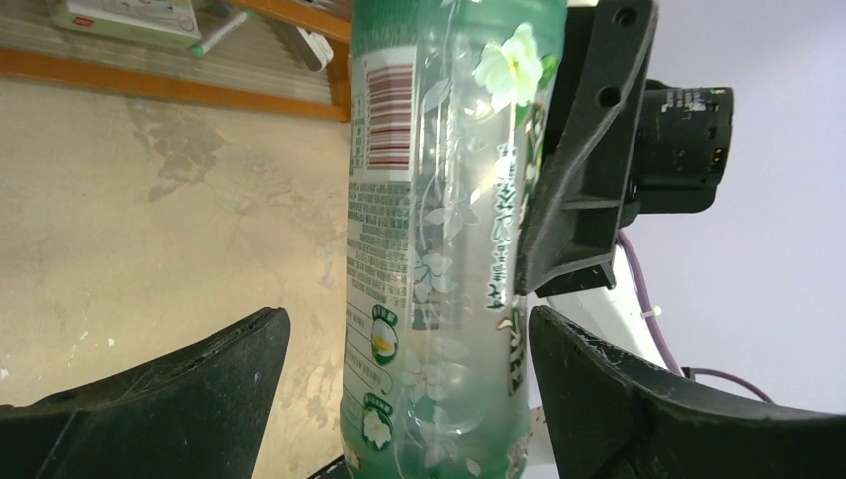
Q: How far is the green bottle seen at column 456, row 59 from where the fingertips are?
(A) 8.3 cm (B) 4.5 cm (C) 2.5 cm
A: A
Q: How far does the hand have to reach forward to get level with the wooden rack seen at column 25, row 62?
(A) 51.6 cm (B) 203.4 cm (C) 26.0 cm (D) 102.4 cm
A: C
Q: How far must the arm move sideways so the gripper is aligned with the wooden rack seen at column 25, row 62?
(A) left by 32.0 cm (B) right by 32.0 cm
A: A
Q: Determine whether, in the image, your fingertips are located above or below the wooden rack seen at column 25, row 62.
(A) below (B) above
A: A
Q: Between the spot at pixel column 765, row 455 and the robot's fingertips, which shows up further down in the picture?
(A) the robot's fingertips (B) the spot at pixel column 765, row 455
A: B
